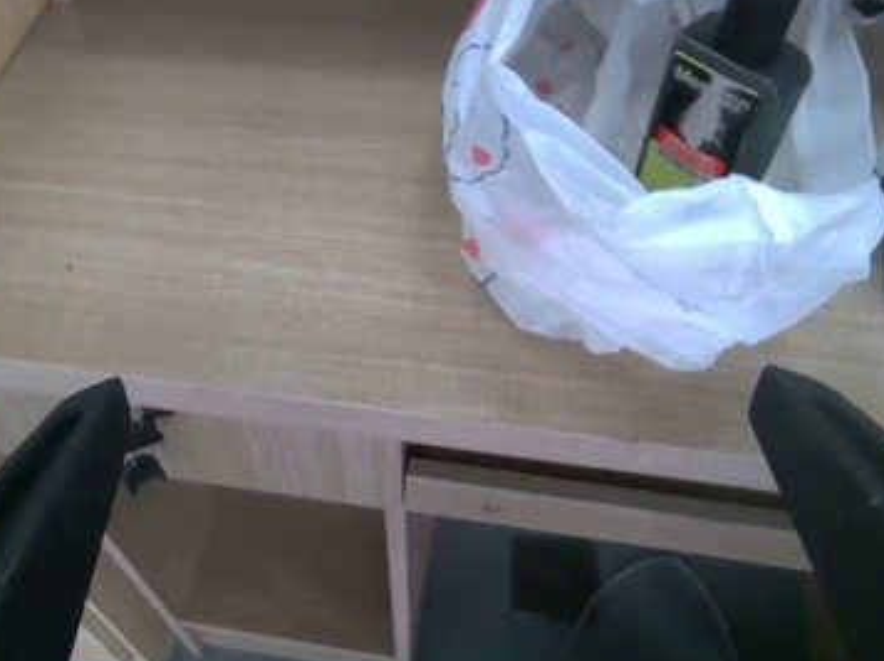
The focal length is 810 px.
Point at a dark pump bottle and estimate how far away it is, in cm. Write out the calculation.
Pixel: (739, 73)
Edge pixels: (670, 64), (795, 104)
Span in pixels = sqrt((795 - 670)**2 + (104 - 64)**2) = 131 px
True span ~ 5.7 cm
Distance = focal length * true span / span in pixels = 810 * 5.7 / 131 = 35.2 cm
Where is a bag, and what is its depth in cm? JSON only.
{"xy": [672, 273], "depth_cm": 27.5}
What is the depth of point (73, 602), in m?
0.104
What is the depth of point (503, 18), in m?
0.316
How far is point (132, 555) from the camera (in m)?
0.709
